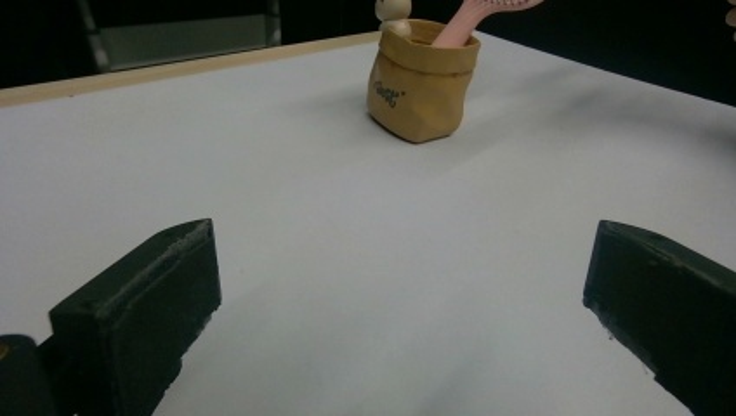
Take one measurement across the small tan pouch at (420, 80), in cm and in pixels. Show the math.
Actual span ≈ 7.5 cm
Edge pixels: (373, 69), (463, 91)
Span in the image = √((463 - 373)² + (91 - 69)²) = 93 px
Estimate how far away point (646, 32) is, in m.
0.612
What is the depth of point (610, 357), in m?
0.174
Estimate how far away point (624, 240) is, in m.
0.072
